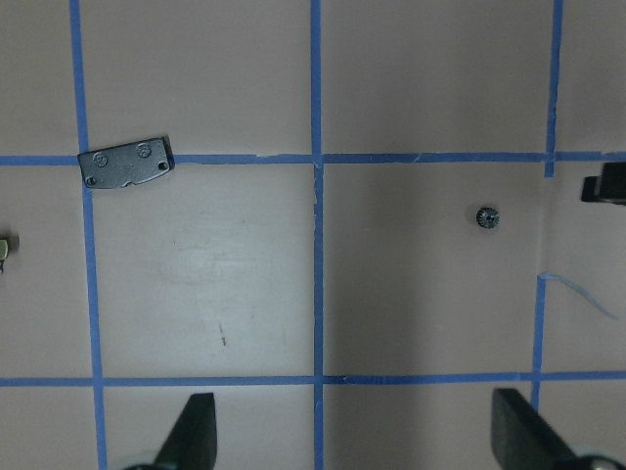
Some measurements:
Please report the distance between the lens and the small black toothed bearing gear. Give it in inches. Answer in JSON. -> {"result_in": 18.7}
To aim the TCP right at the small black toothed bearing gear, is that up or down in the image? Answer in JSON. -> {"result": "up"}
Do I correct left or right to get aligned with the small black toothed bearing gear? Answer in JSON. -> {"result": "right"}
